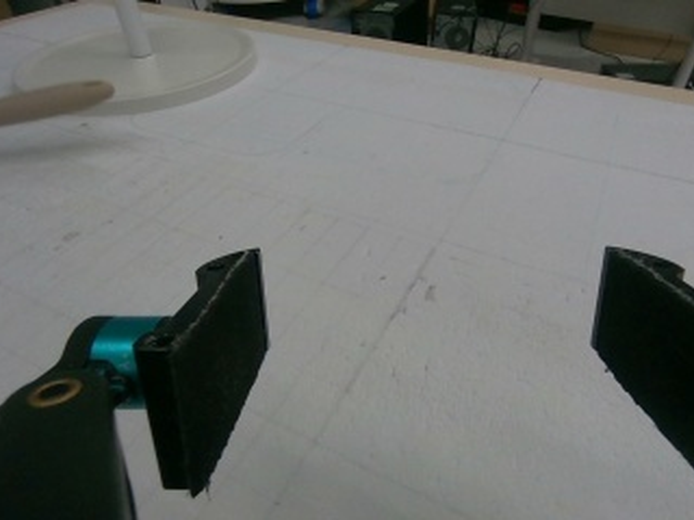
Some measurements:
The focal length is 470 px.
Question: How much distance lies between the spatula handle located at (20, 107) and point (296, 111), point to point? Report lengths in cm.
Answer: 18.3

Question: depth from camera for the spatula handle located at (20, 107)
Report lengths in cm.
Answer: 32.4

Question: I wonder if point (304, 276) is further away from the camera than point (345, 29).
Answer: Nope.

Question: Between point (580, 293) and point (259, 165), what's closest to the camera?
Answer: point (580, 293)

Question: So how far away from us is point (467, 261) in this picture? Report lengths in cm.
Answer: 24.0

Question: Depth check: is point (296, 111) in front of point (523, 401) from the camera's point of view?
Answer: Nope.

